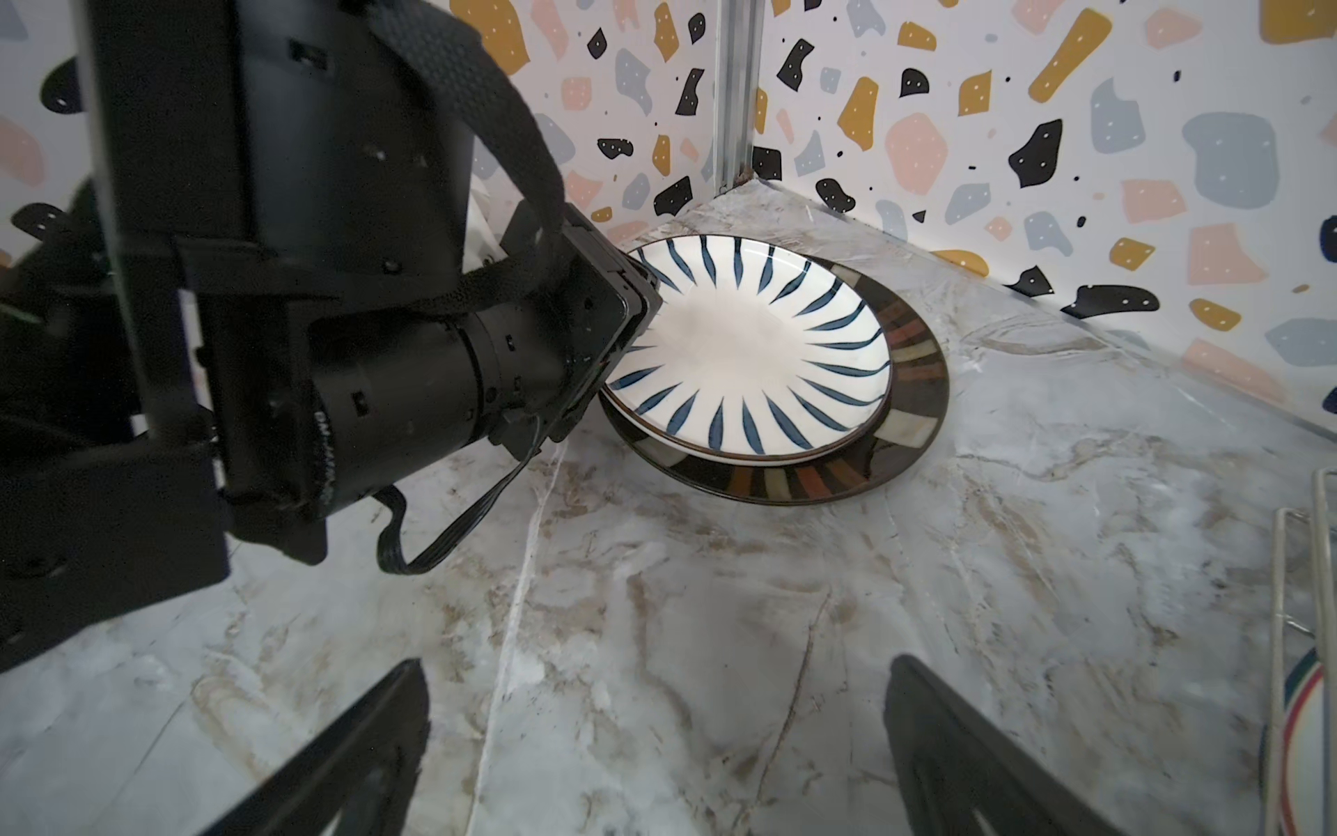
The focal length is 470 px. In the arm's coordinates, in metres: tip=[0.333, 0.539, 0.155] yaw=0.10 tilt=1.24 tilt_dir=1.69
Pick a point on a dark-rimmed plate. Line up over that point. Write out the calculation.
Dark-rimmed plate: at (904, 405)
Going straight down, the gripper lands at: (673, 790)
Offset right in the image ~ 0.146 m
Offset up in the image ~ 0.168 m
Image right, in the arm's axes = (cos(yaw), sin(yaw)) = (cos(0.10), sin(0.10)) = (0.995, 0.100)
Image up, in the arm's axes = (-sin(yaw), cos(yaw)) = (-0.100, 0.995)
Move = offset right * image right + offset up * image up = 0.146 * (0.995, 0.100) + 0.168 * (-0.100, 0.995) = (0.128, 0.182) m
Target = tip + move = (0.333, 0.539) + (0.128, 0.182) = (0.461, 0.721) m
Distance to move = sqrt(0.128**2 + 0.182**2) = 0.223 m
Lined up before moving (within 0.02 m)? 0.223 >= 0.02, so no
